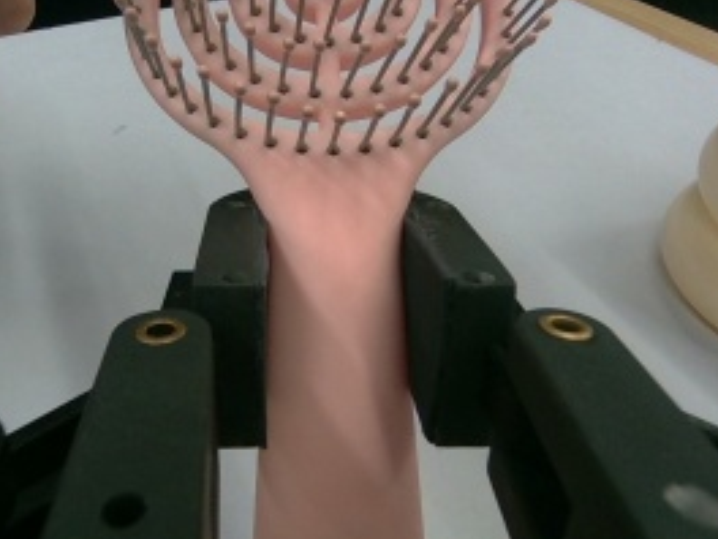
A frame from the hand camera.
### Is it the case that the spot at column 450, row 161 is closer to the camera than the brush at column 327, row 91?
nope

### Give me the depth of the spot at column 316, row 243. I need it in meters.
roughly 0.098 m

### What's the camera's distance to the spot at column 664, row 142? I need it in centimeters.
roughly 33.5 cm

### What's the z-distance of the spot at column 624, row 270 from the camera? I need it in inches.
roughly 10.3 in

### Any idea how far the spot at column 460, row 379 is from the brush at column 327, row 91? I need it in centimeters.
roughly 5.0 cm

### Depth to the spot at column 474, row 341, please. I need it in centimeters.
roughly 8.4 cm

